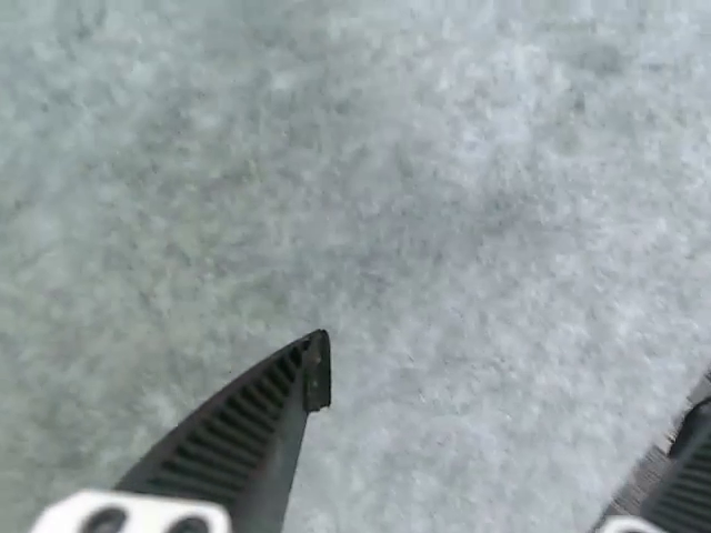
1. Distance of the spot at pixel [556, 431] from the lens? (Unit: millimeters) Format: JSON
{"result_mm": 171}
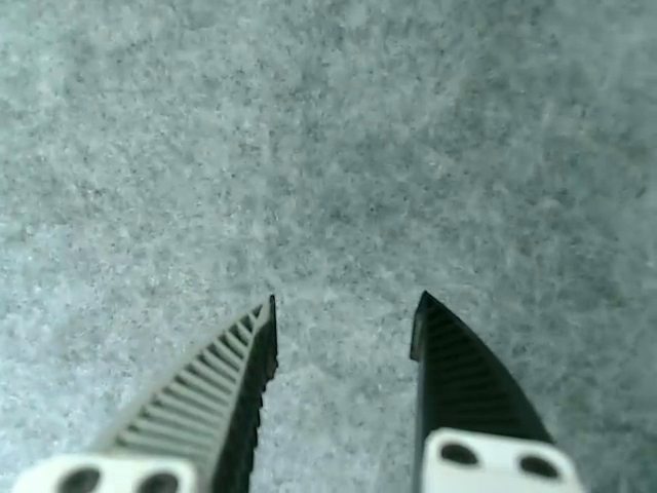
2. Distance of the spot at pixel [378, 320] from the lens? (Unit: millimeters) Format: JSON
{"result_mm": 163}
